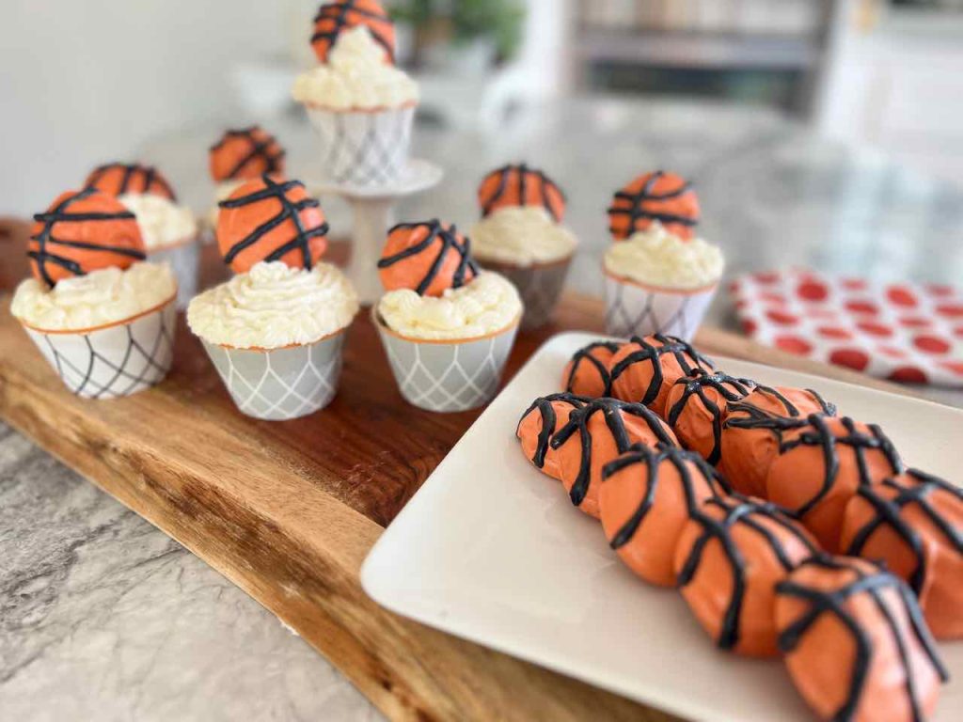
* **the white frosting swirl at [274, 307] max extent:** 74 mm
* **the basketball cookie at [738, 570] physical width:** 49 mm
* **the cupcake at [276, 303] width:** 73 mm
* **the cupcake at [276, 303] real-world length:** 105 mm
